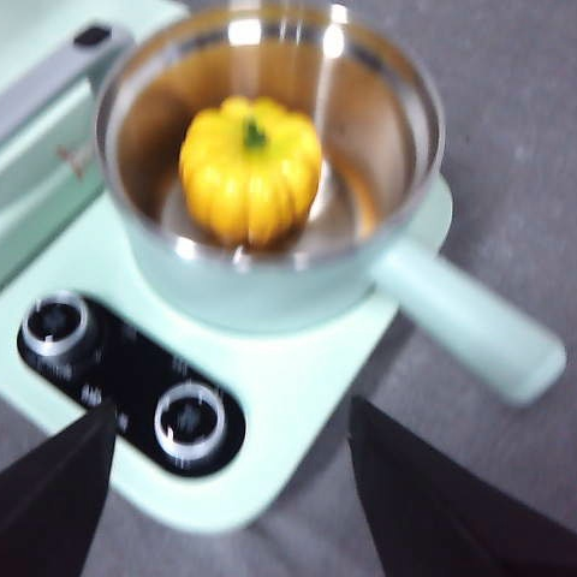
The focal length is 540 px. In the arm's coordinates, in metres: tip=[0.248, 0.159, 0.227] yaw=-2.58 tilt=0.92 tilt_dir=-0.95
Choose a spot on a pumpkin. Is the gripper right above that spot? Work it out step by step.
Pumpkin: pixel (249, 170)
Where the gripper would land: (253, 516)
Error right in the picture ≈ 0.003 m
Error up in the picture ≈ 0.149 m
Picture right, in the arm's axes = (cos(yaw), sin(yaw)) = (cos(-2.58), sin(-2.58)) = (-0.846, -0.533)
Picture up, in the arm's axes = (-sin(yaw), cos(yaw)) = (0.533, -0.846)
Move = error right · picture right + error up · picture up = 0.003 · (-0.846, -0.533) + 0.149 · (0.533, -0.846) = (0.077, -0.128) m
Target = tip + move = (0.248, 0.159) + (0.077, -0.128) = (0.325, 0.031) m
Length of the move = √(0.077² + (-0.128)²) = 0.149 m
Lined up (within 0.02 m)? 0.149 ≥ 0.02, so no
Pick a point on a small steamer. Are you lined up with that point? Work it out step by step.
Small steamer: pixel (244, 286)
Where the gripper would land: (253, 516)
Error right in the picture ≈ 0.000 m
Error up in the picture ≈ 0.082 m
Picture right, in the arm's axes = (cos(yaw), sin(yaw)) = (cos(-2.58), sin(-2.58)) = (-0.846, -0.533)
Picture up, in the arm's axes = (-sin(yaw), cos(yaw)) = (0.533, -0.846)
Move = error right · picture right + error up · picture up = 0.000 · (-0.846, -0.533) + 0.082 · (0.533, -0.846) = (0.044, -0.069) m
Target = tip + move = (0.248, 0.159) + (0.044, -0.069) = (0.292, 0.090) m
Length of the move = √(0.044² + (-0.069)²) = 0.082 m
Lined up (within 0.02 m)? 0.082 ≥ 0.02, so no
